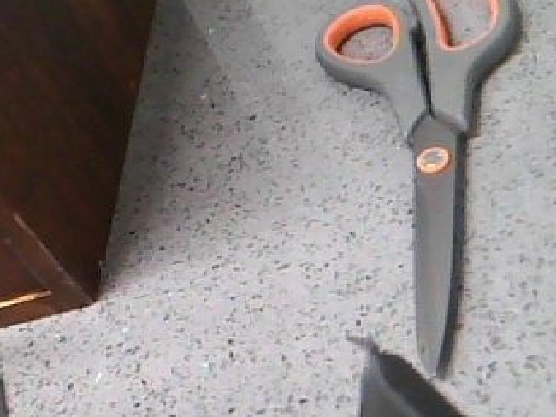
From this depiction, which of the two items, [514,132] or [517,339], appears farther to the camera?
[514,132]

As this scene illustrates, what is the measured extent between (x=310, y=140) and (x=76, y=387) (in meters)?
0.114

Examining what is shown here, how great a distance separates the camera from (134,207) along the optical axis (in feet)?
1.004

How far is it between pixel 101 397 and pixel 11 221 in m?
0.061

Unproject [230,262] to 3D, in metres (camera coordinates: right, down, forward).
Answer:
(-0.015, 0.017, 0.270)

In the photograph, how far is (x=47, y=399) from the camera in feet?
0.863

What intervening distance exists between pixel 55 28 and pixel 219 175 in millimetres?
78

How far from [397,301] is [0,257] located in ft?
0.399

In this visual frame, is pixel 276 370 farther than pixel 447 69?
No

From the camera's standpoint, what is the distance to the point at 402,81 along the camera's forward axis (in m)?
0.280

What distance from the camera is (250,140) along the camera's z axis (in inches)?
12.05

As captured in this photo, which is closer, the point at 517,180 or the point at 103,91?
the point at 517,180

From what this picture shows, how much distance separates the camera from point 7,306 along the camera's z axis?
0.915 ft

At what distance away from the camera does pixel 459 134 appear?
0.261 metres

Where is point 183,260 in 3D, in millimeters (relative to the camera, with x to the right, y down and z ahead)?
(-31, 18, 279)

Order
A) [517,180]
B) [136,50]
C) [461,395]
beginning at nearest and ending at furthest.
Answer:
1. [461,395]
2. [517,180]
3. [136,50]

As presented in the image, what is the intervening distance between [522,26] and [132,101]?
151 millimetres

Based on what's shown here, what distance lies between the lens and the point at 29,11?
272mm

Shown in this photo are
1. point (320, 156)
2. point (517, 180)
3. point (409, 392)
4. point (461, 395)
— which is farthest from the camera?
point (320, 156)

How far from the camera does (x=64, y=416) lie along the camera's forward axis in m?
0.256

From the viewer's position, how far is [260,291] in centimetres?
25.8

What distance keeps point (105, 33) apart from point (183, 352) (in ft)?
0.467

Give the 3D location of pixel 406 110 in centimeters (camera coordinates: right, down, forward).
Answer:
(4.0, -3.1, 27.2)
